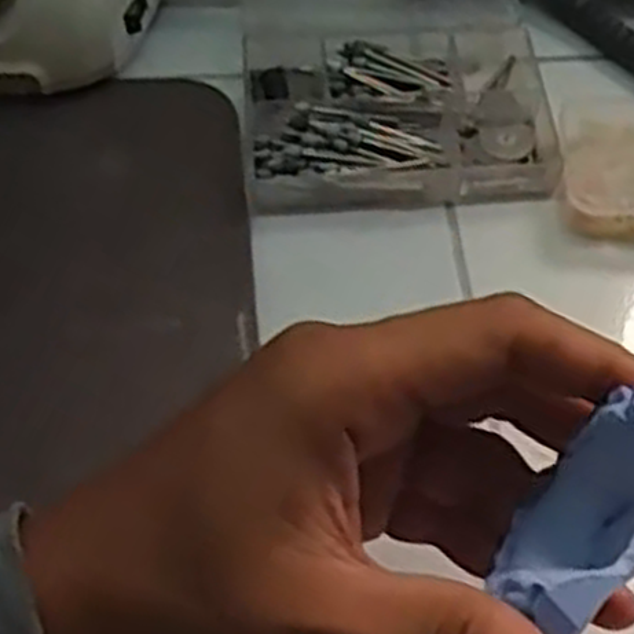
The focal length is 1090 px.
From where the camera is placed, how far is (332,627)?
234mm

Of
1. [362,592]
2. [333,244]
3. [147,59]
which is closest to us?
[362,592]

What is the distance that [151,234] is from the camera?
0.406m

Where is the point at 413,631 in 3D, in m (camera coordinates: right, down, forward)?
(0.020, 0.066, 0.229)

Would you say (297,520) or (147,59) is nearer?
(297,520)

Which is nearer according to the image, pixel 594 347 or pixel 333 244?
pixel 594 347

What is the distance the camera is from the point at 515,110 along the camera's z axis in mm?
431

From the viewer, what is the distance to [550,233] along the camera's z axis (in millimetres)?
407

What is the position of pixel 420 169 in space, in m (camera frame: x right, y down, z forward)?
(0.039, -0.055, 0.406)

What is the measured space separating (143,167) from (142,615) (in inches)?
8.43

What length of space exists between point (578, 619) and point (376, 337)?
7.6 centimetres

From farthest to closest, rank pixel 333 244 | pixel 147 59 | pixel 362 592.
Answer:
pixel 147 59, pixel 333 244, pixel 362 592

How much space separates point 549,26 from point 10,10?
21.7 centimetres

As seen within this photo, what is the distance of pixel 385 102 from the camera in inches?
16.52

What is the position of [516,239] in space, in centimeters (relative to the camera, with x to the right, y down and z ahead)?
(7.5, -2.9, 40.4)

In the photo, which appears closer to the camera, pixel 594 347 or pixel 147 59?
pixel 594 347

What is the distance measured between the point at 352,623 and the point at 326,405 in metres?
0.048

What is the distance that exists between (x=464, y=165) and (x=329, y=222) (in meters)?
0.056

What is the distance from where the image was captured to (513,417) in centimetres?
28.2

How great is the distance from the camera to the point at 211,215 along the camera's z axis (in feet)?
1.331

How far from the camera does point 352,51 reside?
436mm

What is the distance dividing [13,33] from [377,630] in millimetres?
280

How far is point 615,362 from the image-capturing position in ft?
0.846
